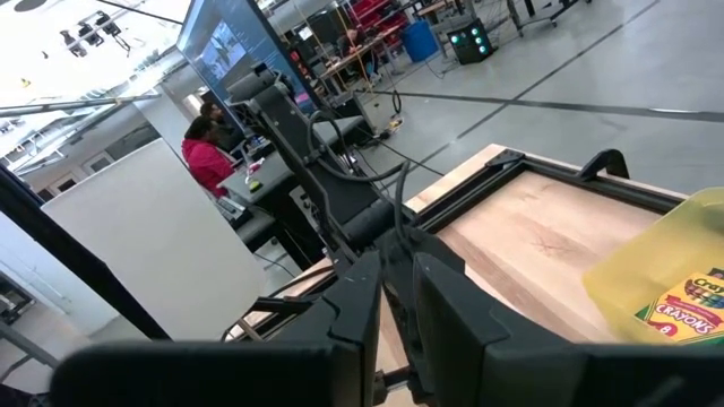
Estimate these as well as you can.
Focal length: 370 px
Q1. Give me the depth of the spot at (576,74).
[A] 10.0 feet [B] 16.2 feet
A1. [A]

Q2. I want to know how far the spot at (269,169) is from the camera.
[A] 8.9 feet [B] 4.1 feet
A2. [B]

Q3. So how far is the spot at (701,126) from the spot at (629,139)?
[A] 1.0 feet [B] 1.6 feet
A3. [A]

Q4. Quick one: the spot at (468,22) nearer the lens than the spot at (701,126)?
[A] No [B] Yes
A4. [A]

